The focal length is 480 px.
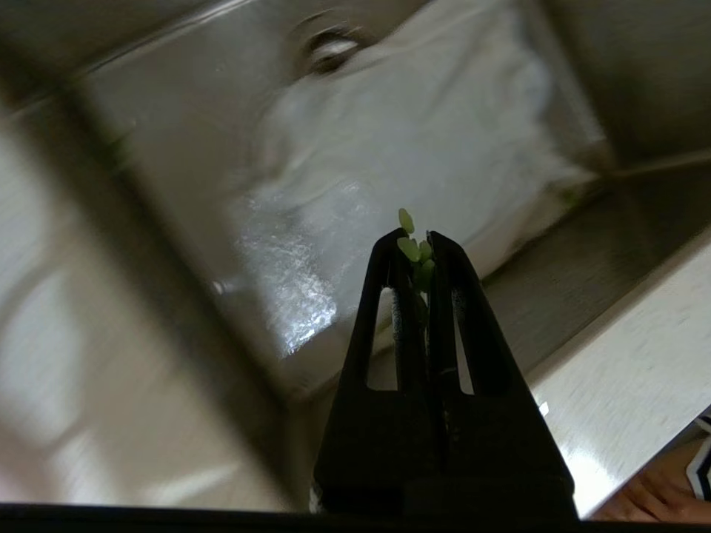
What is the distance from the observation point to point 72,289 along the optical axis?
10.48 inches

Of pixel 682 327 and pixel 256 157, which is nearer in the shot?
pixel 682 327

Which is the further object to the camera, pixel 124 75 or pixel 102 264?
pixel 124 75

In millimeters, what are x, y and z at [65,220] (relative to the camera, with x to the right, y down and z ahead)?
(-160, -26, 269)

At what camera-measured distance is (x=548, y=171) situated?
0.553 m

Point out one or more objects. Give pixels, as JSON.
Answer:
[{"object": "sink", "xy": [638, 89]}]

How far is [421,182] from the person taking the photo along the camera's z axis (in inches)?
20.45

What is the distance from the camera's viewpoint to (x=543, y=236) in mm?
539

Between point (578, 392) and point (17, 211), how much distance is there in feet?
1.168

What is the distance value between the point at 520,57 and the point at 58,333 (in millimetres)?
535

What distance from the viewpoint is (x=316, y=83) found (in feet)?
1.637

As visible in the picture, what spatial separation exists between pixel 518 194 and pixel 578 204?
7.8 centimetres

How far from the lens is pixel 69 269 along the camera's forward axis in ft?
0.875

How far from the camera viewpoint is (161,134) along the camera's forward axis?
1.532 ft

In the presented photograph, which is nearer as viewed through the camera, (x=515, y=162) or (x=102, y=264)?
(x=102, y=264)

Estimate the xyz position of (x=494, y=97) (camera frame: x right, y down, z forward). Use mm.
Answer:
(159, -194, 542)

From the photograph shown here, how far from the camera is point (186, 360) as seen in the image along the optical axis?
285 millimetres

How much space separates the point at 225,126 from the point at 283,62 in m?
0.092
